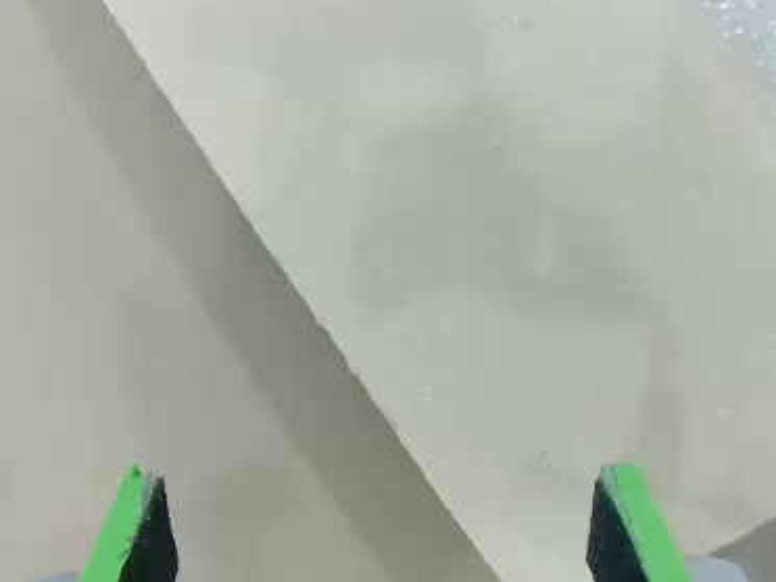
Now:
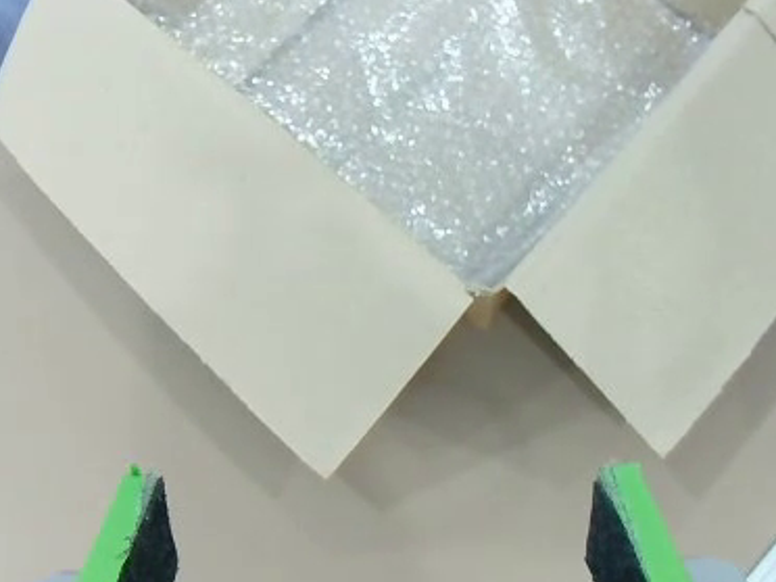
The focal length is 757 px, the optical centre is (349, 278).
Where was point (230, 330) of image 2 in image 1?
[435, 321]
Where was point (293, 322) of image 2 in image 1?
[582, 341]
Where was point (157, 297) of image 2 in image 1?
[290, 219]
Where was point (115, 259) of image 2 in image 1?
[217, 130]
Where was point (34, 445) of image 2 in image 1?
[20, 416]
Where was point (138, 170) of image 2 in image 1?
out of view
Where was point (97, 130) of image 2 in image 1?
out of view
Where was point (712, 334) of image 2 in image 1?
out of view
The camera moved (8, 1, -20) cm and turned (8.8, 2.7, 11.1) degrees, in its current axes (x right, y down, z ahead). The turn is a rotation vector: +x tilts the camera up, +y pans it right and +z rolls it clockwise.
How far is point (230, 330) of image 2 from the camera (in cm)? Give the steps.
Same point in image 1: (435, 321)
Lens distortion: small
Corrected for the turn = (435, 321) rotated by (-8.8, -2.7, -11.1) degrees = (419, 424)
Disparity in x = 419 - 230 = 189 px
Pixels from centre = 419 - 349 = 70 px
Depth = (focal length * move right - pixels from centre * move ahead) / disparity = (757 * 8 - 70 * (-20)) / 189 = (6056 - (-1400)) / 189 = 7456 / 189 = 39.4 cm
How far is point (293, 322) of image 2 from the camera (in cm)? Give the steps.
Same point in image 1: (582, 341)
Lens distortion: too large to triangulate
Depth by eye ~ 37.5 cm
